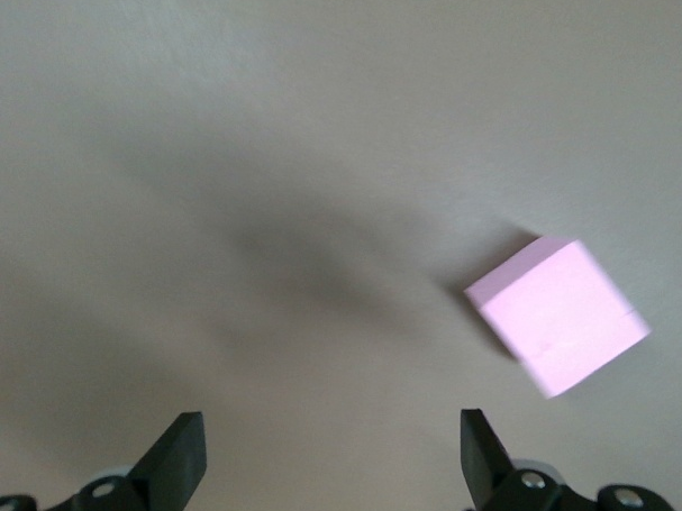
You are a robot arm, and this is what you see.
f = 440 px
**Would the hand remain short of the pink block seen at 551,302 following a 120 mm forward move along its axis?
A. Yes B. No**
B

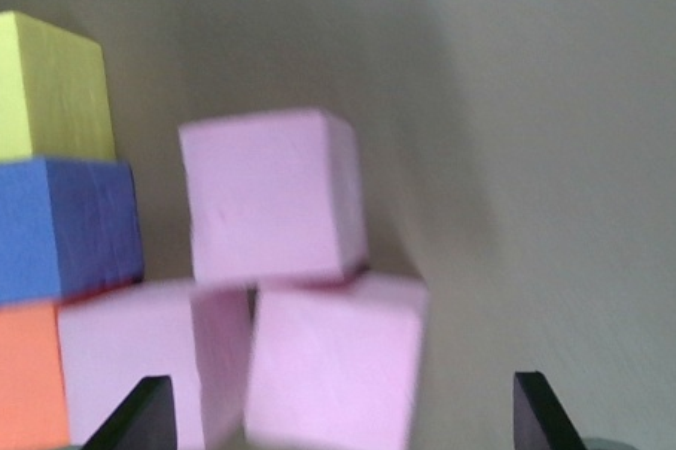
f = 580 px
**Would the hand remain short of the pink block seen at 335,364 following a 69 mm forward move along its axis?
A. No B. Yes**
A

